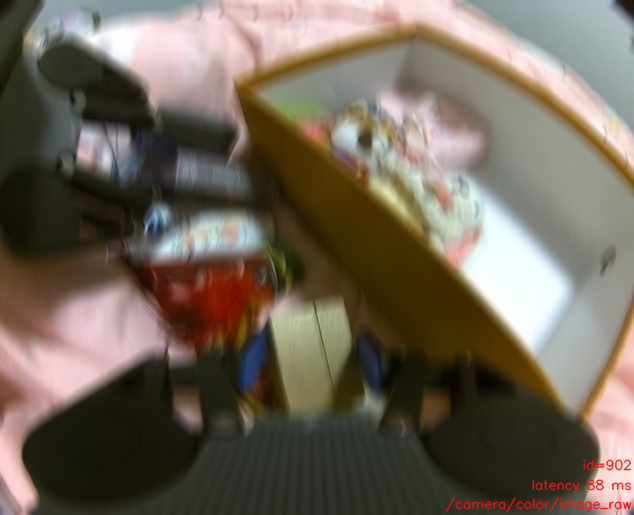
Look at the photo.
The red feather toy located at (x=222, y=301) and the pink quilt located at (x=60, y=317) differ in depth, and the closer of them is the pink quilt.
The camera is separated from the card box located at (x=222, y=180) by 0.207 metres.
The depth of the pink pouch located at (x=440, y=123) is 0.261 metres.
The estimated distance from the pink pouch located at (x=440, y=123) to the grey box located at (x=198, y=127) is 0.232 metres.
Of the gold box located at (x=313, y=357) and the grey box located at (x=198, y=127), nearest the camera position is the gold box.
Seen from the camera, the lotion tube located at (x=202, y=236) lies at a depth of 0.214 metres.
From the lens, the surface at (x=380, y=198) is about 0.127 metres away.
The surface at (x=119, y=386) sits 0.067 metres from the camera.
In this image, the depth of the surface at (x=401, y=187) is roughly 0.179 metres.
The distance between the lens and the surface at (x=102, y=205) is 0.131 metres.
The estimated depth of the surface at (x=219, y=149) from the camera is 0.236 metres.
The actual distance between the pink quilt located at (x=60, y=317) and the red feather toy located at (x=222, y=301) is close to 0.111 metres.
